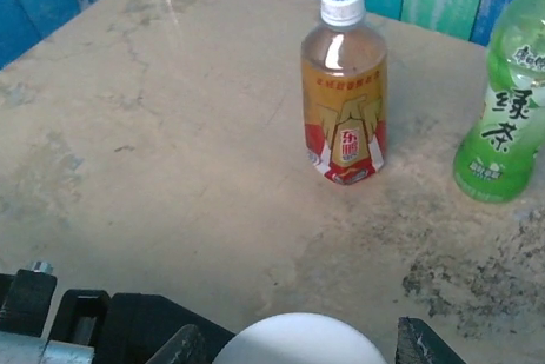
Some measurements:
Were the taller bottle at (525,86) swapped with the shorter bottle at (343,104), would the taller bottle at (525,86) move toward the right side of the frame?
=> no
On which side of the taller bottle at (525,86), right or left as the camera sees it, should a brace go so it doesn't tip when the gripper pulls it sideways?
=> left
